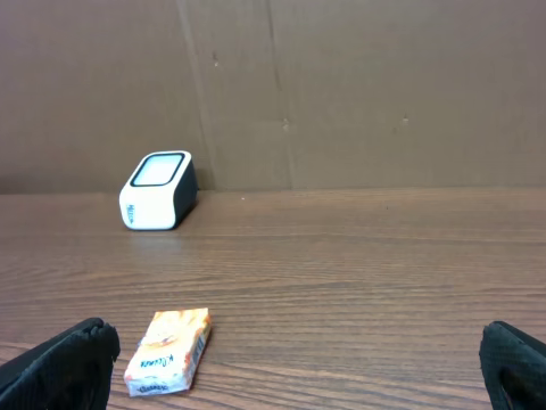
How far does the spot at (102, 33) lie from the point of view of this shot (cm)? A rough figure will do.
64
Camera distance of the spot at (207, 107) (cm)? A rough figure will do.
64
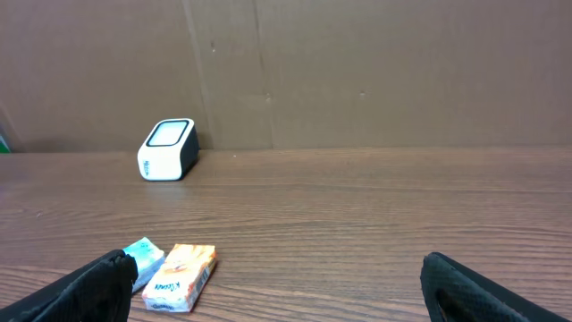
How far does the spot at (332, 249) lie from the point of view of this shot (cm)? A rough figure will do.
35
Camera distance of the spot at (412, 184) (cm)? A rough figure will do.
47
